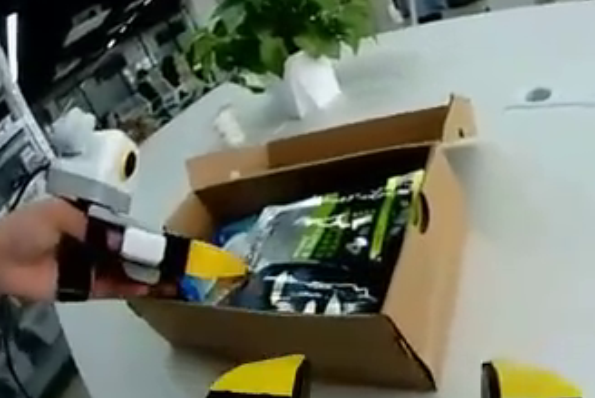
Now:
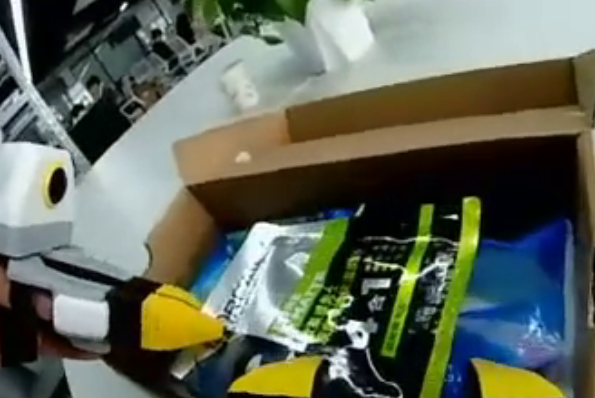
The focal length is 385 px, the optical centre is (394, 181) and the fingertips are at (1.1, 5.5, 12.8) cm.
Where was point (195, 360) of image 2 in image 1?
[226, 289]
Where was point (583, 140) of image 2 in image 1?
[433, 150]
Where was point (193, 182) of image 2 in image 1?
[199, 188]
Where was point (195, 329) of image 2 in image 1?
[226, 265]
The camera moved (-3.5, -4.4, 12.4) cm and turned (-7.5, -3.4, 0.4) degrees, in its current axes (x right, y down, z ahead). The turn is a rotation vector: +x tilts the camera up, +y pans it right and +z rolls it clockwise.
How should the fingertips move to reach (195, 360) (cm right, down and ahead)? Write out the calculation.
Same point in image 1: (226, 289)
Lens distortion: too large to triangulate
Depth by eye: about 17.9 cm
Right of the camera: about -11.3 cm
Down from the camera: about 10.1 cm
Offset = (right, down, depth) - fingertips = (-11.3, 10.1, 17.9) - (1.1, 5.5, 12.8) = (-12.4, 4.6, 5.1) cm
Between the fingers? no
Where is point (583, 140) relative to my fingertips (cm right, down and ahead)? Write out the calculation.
Same point in image 1: (433, 150)
Lens distortion: too large to triangulate
Depth by eye: about 14.4 cm
Right of the camera: about 7.7 cm
Down from the camera: about -1.7 cm
Offset = (right, down, depth) - fingertips = (7.7, -1.7, 14.4) - (1.1, 5.5, 12.8) = (6.6, -7.2, 1.6) cm
Between the fingers? no
